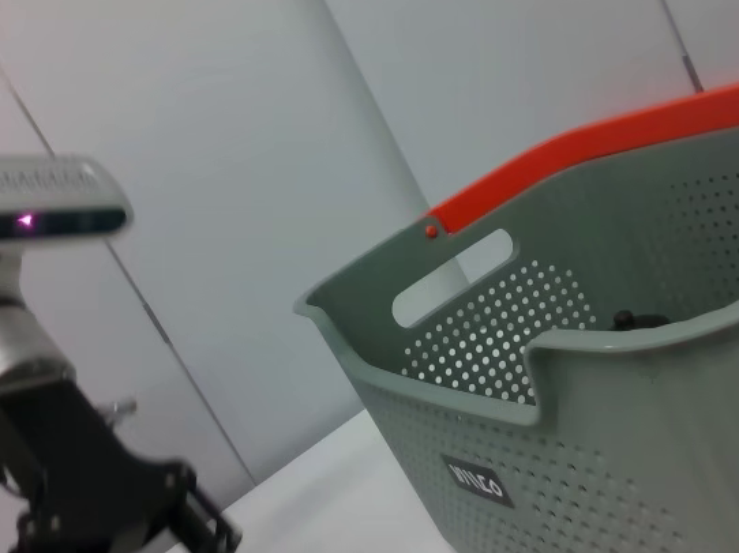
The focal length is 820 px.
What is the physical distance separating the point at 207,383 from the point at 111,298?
12.6 cm

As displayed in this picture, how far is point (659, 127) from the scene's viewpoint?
54.0 centimetres

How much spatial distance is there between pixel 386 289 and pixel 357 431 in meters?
0.284

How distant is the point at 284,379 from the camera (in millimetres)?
852

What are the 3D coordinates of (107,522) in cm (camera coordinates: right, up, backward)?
(-12.7, -11.9, -40.5)

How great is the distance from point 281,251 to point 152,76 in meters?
0.208

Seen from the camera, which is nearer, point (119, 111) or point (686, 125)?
point (686, 125)

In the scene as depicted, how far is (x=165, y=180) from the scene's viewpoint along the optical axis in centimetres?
79.3

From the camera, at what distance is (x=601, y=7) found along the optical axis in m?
0.545

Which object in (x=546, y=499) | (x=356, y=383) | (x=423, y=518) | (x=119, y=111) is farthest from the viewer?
(x=119, y=111)

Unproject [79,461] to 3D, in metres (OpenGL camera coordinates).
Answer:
(-0.147, -0.094, -0.425)

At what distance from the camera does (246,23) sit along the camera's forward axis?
2.618ft

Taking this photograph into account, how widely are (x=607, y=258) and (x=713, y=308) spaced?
0.082m

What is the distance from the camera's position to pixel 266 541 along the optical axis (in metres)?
0.702

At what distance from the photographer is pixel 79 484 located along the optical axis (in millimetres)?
415

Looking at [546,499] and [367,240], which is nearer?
[546,499]

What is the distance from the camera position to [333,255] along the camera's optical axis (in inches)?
33.71

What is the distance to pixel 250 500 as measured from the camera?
795 mm

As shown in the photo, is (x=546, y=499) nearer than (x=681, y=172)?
Yes

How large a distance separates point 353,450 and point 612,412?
1.739 feet

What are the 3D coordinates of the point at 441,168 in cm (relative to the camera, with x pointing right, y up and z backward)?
(6.9, 10.5, -79.8)

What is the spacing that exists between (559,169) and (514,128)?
81 millimetres

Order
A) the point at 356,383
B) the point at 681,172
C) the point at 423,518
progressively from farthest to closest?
the point at 423,518 > the point at 681,172 > the point at 356,383
